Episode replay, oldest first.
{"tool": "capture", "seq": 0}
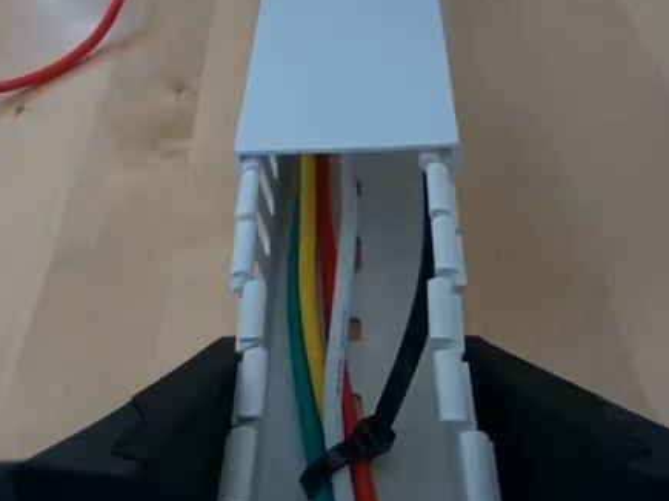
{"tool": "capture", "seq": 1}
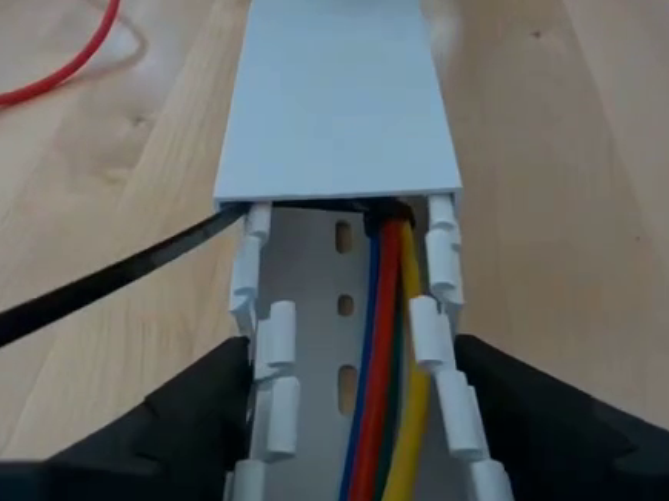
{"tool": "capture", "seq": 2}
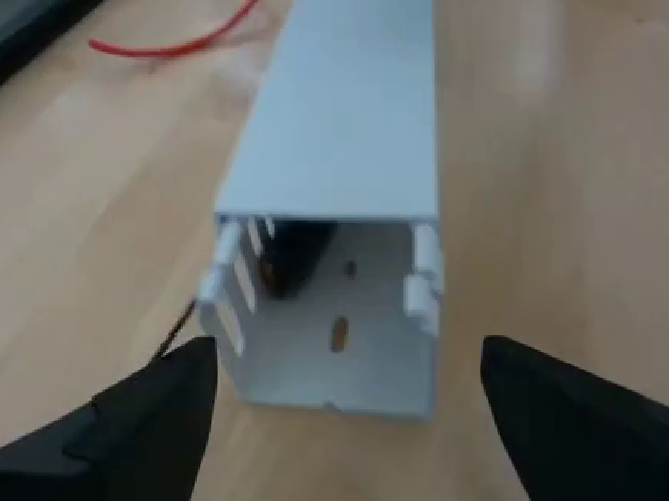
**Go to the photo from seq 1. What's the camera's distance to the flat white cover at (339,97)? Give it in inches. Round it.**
About 5 in

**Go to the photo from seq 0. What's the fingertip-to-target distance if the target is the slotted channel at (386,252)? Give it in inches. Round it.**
About 2 in

